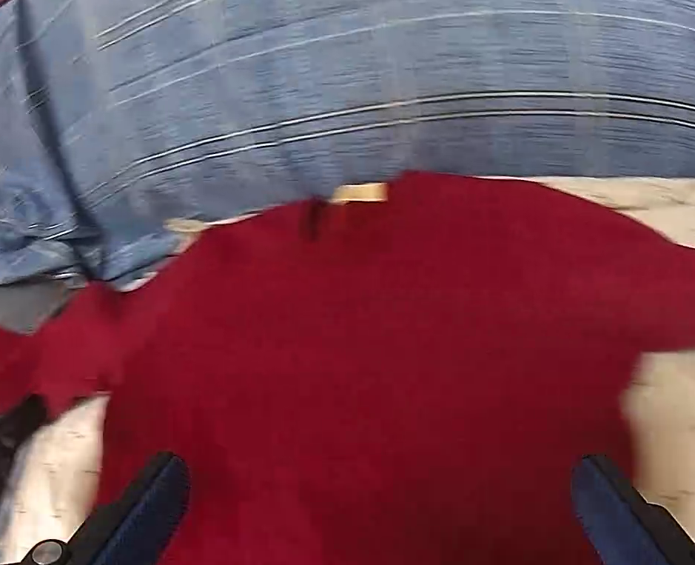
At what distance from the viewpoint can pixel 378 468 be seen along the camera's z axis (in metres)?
0.23

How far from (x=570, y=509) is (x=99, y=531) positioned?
0.20 metres

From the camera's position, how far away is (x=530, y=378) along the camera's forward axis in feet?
0.76

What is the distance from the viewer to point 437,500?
0.681 feet

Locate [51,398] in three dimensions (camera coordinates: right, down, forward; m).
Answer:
(-0.283, 0.102, 0.355)

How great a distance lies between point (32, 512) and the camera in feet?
0.97

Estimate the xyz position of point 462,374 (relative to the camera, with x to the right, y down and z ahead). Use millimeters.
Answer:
(65, 52, 249)

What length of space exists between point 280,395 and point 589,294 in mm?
206

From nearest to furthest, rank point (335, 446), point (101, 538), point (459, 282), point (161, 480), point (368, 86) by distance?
point (101, 538) → point (161, 480) → point (335, 446) → point (459, 282) → point (368, 86)

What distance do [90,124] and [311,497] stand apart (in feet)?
1.49

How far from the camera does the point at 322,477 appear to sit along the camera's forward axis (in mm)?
237

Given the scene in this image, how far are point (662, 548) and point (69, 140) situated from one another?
602mm

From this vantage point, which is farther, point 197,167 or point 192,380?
point 197,167

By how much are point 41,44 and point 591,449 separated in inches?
25.67

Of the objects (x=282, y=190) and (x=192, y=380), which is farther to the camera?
(x=282, y=190)

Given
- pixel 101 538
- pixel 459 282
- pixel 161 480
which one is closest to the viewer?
pixel 101 538

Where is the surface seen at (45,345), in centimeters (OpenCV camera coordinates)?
(-31.6, 5.8, 39.5)

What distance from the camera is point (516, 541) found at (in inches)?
7.05

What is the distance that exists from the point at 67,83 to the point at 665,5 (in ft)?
1.97

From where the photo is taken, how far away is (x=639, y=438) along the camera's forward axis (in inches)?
7.65

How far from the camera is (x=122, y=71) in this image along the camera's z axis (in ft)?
1.31

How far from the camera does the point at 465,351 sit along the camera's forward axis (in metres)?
0.26

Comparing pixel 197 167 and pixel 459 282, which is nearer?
pixel 459 282
